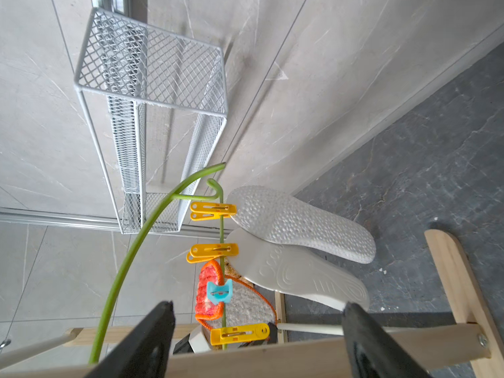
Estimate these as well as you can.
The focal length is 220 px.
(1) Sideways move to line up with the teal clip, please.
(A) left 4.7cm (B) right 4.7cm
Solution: (A)
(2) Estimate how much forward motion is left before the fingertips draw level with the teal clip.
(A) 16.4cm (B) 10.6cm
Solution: (B)
